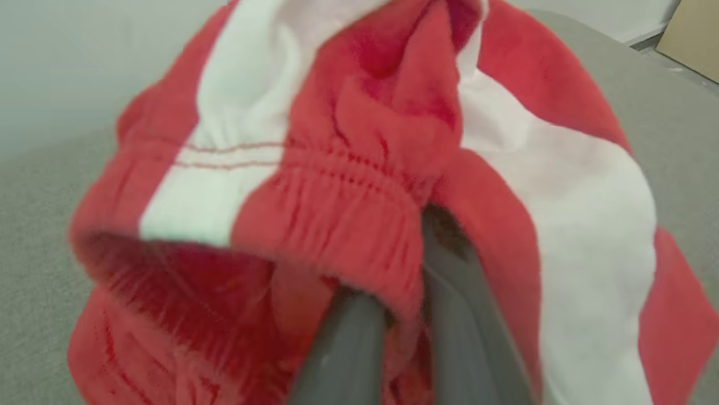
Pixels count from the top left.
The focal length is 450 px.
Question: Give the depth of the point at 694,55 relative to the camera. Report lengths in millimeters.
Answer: 1014 millimeters

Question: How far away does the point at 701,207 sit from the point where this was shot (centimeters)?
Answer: 32.2 centimeters

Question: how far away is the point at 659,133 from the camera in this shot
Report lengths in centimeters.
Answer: 38.2 centimeters

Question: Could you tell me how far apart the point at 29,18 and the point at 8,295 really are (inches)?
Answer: 11.9 inches

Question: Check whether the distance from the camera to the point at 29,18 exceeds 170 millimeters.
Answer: yes

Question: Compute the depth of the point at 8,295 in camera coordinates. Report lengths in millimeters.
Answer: 228 millimeters

